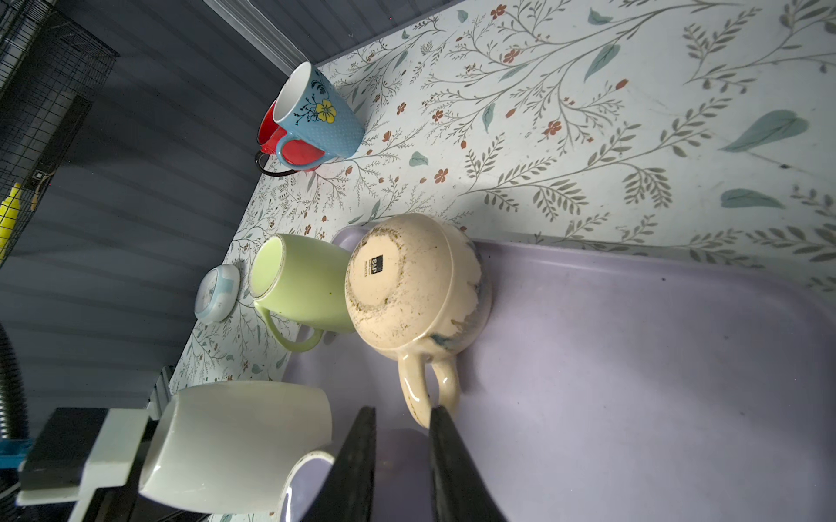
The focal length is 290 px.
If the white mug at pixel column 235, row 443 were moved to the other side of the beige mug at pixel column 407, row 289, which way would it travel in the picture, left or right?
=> right
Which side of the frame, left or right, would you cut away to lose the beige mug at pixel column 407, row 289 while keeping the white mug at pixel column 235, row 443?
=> right
